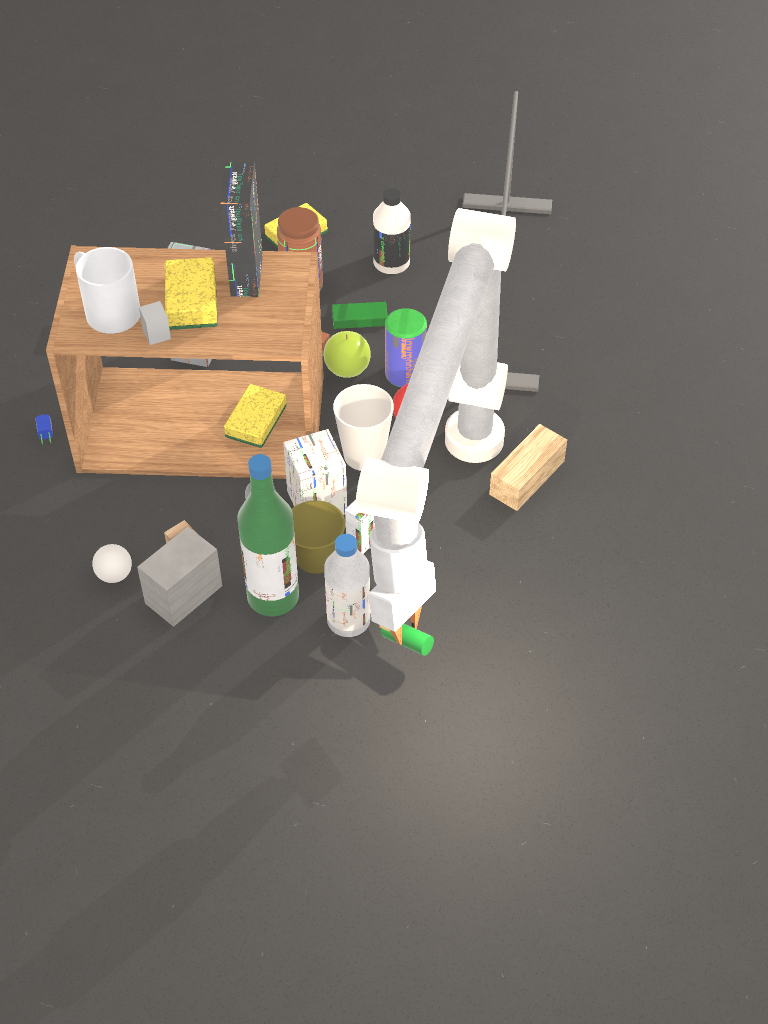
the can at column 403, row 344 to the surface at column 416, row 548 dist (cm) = 57
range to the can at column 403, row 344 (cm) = 242
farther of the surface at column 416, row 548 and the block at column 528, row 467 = block at column 528, row 467
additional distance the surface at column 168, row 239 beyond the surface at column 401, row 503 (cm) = 84
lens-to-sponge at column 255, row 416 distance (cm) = 241
